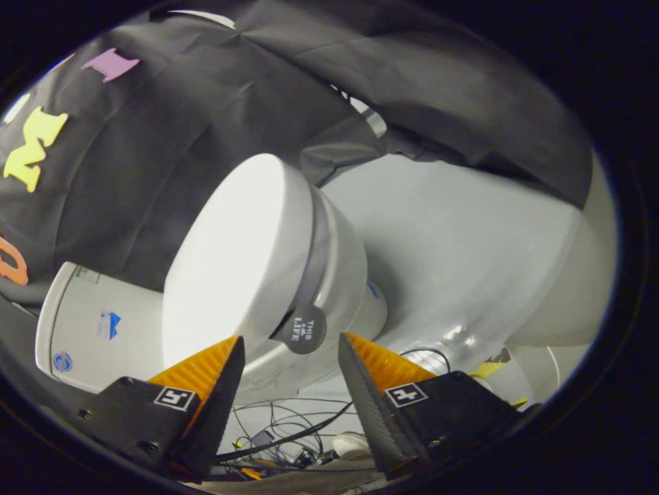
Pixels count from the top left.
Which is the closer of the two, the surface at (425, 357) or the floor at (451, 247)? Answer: the surface at (425, 357)
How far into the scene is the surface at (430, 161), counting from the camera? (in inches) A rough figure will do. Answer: 28 in
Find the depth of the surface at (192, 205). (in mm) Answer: 850 mm
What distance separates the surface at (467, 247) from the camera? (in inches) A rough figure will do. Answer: 20 in
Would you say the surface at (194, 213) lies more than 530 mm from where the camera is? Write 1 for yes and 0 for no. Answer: 1
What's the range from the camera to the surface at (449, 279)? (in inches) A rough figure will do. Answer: 20 in
